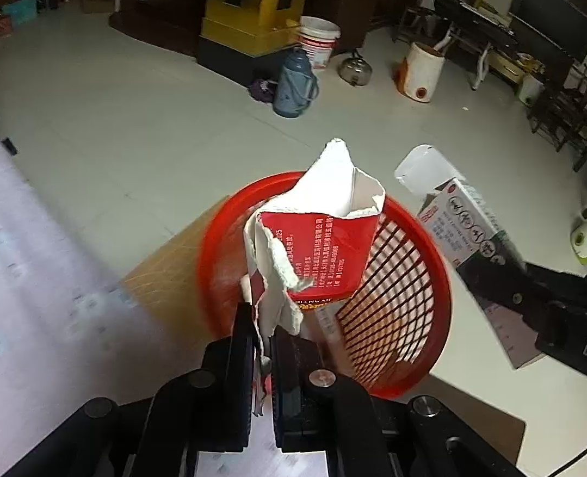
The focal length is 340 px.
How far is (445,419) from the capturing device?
0.207 ft

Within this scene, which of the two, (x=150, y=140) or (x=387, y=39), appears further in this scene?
(x=387, y=39)

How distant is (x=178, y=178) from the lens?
132.6 centimetres

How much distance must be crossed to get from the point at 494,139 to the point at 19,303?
2.896m

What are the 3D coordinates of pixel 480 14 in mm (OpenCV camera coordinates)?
(1868, -2096, 2298)

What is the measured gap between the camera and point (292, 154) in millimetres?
1559

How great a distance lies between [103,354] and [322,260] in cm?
17.7

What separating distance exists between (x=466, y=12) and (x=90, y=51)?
3.289 m

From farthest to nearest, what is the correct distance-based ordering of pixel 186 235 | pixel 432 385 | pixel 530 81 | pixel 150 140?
pixel 530 81
pixel 150 140
pixel 432 385
pixel 186 235

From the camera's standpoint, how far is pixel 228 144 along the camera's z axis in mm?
1510

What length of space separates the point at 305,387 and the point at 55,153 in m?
1.698

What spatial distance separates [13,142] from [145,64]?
103.2cm

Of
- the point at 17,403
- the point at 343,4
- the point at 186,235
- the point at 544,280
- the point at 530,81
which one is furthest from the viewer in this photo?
the point at 530,81

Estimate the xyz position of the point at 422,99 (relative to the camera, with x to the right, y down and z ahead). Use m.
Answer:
(1.008, -1.042, 2.260)

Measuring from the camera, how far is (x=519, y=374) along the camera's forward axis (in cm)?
112.8

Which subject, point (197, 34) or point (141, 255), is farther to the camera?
point (197, 34)

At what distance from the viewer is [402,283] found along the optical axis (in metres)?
0.317

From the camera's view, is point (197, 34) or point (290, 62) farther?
point (197, 34)

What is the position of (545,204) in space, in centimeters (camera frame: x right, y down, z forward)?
(185.4, -22.3, 192.6)

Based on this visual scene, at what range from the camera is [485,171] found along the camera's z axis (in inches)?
75.36

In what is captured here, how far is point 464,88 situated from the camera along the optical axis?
9.086ft

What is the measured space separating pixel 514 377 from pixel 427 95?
2.014 m

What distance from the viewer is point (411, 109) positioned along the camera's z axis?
2.145 m
